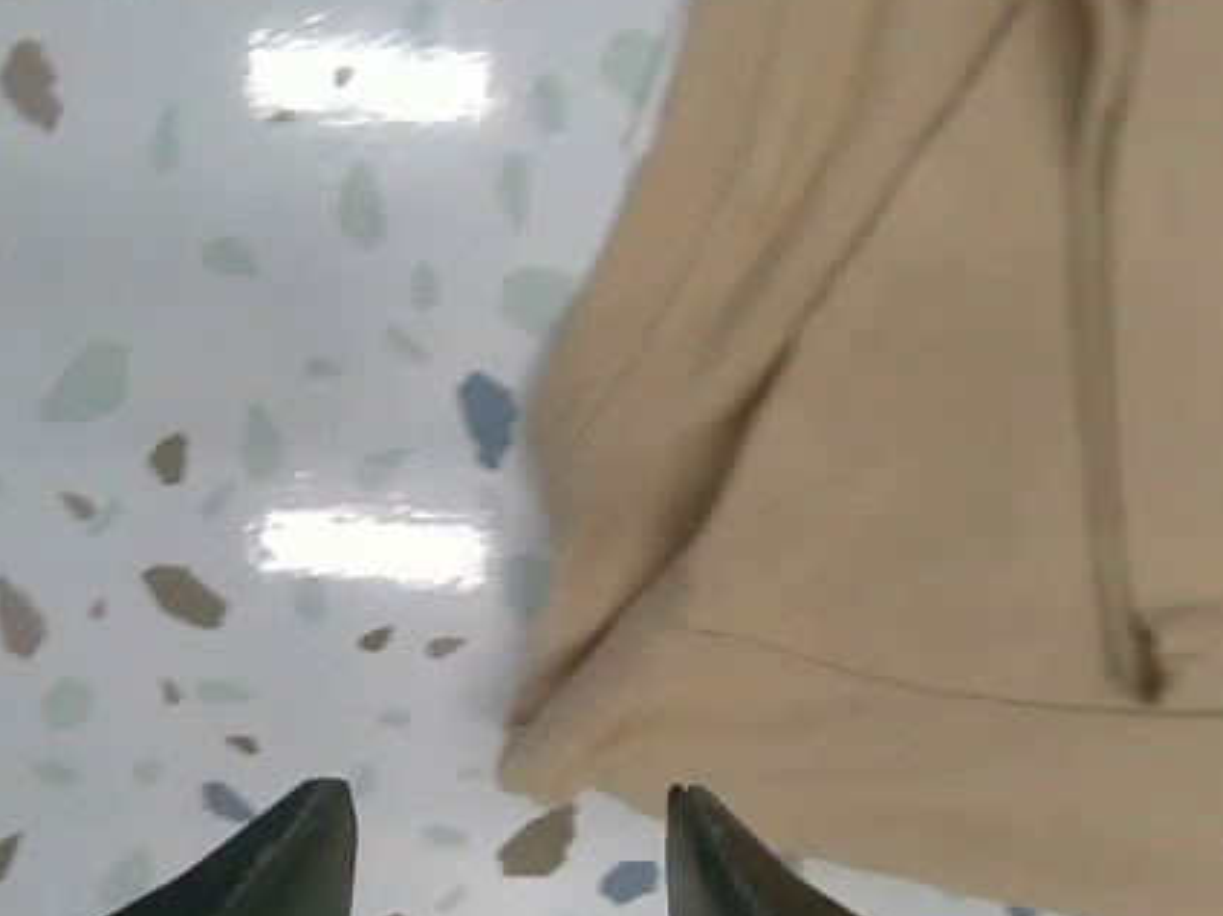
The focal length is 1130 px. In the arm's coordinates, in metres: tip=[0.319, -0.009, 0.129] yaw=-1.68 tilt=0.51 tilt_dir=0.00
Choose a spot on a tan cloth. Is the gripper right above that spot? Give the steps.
Tan cloth: at (1001, 426)
Where the gripper would land: (560, 551)
Gap right in the image ≈ 0.097 m
Gap up in the image ≈ 0.030 m
Image right, in the arm's axes = (cos(yaw), sin(yaw)) = (cos(-1.68), sin(-1.68)) = (-0.109, -0.994)
Image up, in the arm's axes = (-sin(yaw), cos(yaw)) = (0.994, -0.109)
Move = gap right * image right + gap up * image up = 0.097 * (-0.109, -0.994) + 0.030 * (0.994, -0.109) = (0.019, -0.100) m
New position = tip + move = (0.319, -0.009) + (0.019, -0.100) = (0.338, -0.109) m
Distance to move = sqrt(0.019^2 + (-0.100)^2) = 0.102 m
Lined up (within 0.02 m)? 0.102 >= 0.02, so no
